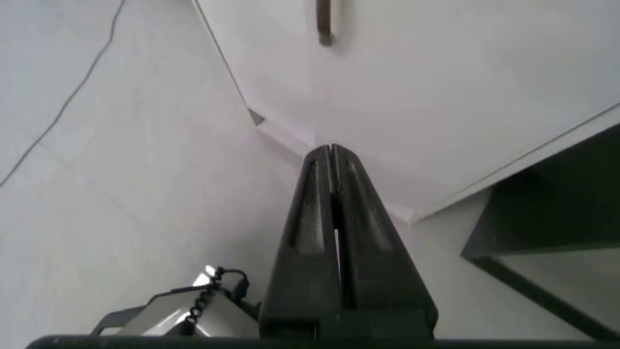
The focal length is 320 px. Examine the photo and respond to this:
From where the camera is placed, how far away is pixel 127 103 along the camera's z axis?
101.4 cm

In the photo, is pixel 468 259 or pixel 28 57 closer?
pixel 468 259

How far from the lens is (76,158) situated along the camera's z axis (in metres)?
0.995

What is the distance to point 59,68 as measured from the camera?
108.3cm

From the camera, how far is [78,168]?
98.7 cm

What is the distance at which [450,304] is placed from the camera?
0.765 metres

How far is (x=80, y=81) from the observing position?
41.68 inches

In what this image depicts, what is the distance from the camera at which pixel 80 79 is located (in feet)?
3.482

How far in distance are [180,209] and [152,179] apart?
128 mm

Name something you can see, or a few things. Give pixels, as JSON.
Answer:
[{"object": "handle", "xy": [325, 22]}]

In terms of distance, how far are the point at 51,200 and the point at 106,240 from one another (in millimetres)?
227

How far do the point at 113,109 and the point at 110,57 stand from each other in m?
0.200

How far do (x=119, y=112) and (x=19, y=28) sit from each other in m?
0.569

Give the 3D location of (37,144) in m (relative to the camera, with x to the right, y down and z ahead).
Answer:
(-0.867, -0.094, 1.018)

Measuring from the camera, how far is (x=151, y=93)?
1.014 meters

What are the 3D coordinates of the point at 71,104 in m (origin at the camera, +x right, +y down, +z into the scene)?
(-0.777, -0.231, 1.042)

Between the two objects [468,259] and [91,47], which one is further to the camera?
[91,47]
